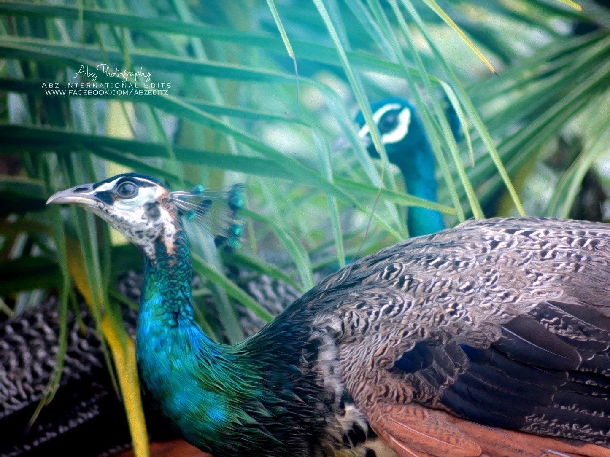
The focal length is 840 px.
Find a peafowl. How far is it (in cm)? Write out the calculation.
Location: (408, 154)
Edges: (389, 98), (435, 231)
Apparent size = √((435 − 389)² + (231 − 98)²) = 141 px
Physical size ≈ 12.0 cm
Depth = focal length × physical size ÷ apparent size = 840 × 12.0 ÷ 141 = 71.5 cm
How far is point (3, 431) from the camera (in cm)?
57.0
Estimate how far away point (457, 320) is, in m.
0.420
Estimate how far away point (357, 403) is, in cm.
41.7
